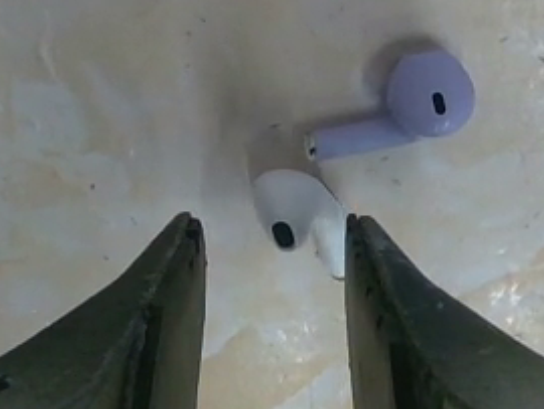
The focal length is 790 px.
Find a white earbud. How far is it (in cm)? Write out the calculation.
Pixel: (295, 204)
Edge pixels: (287, 250), (321, 184)
Span in pixels = √((321 − 287)² + (250 − 184)²) = 74 px
Physical span ≈ 1.5 cm
Depth = focal length × physical span / span in pixels = 790 × 1.5 / 74 = 16.0 cm
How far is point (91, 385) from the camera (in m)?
0.073
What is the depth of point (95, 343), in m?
0.088
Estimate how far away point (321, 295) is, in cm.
17.5
